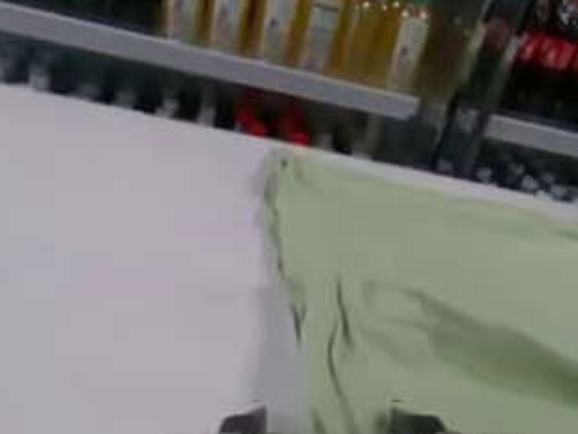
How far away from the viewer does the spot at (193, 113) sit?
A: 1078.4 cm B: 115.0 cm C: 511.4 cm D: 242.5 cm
B
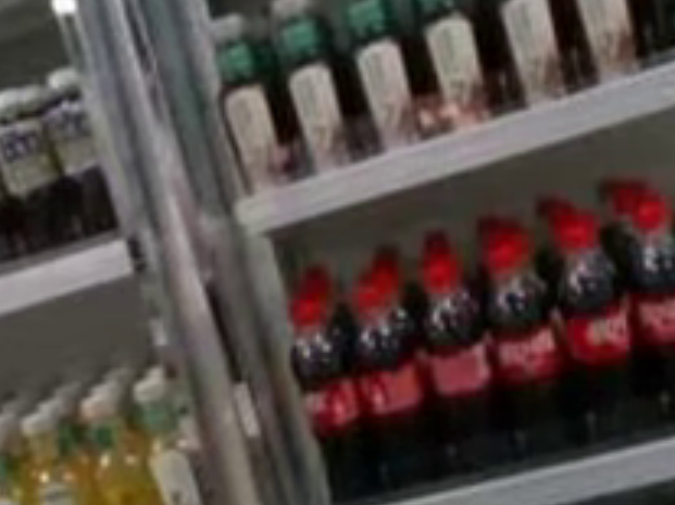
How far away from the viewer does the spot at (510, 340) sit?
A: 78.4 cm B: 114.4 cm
B
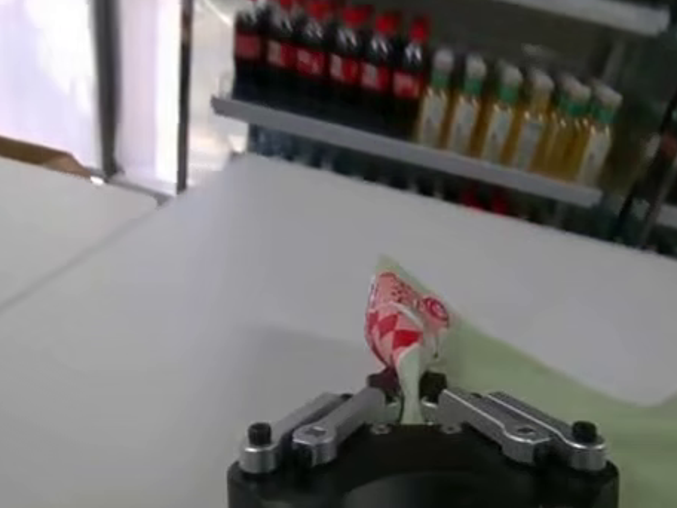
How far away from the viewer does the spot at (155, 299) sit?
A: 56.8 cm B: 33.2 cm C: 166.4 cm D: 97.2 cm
B
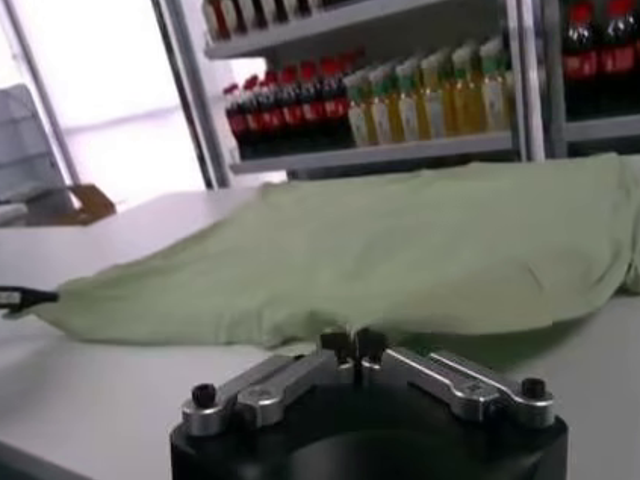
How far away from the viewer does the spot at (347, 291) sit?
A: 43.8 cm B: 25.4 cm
A
